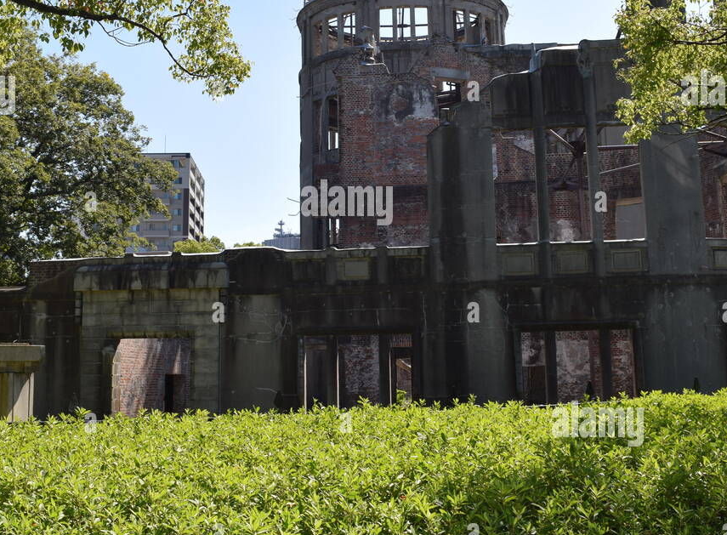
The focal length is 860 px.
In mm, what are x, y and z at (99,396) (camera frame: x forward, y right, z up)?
(19482, -5965, -2921)

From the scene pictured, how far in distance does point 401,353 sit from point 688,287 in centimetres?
1607

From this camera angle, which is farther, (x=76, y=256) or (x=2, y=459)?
(x=76, y=256)

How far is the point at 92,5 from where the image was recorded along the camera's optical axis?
1394 cm

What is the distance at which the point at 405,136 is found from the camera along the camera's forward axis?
33.5m

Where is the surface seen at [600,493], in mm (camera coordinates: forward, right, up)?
(5072, 1376, -1311)

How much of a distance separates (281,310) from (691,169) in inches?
379

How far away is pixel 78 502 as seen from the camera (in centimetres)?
519

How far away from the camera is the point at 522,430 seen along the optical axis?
799cm

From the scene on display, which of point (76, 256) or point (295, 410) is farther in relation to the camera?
point (76, 256)

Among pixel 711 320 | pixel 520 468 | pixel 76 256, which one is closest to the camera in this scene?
pixel 520 468

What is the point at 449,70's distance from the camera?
1366 inches

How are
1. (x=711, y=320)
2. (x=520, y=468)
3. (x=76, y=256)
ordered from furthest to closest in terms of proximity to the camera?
(x=76, y=256)
(x=711, y=320)
(x=520, y=468)

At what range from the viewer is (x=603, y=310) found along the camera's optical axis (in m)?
18.8

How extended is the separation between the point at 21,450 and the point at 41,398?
527 inches

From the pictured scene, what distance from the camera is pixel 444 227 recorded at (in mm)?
19270

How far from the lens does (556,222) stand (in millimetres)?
31999

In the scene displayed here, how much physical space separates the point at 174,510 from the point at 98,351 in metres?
15.5

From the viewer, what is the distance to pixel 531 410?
997 centimetres

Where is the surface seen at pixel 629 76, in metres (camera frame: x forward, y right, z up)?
(14.35, 4.43, 3.17)

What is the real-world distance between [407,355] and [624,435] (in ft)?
90.6

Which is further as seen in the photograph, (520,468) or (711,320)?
(711,320)

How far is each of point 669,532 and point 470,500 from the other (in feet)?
3.66
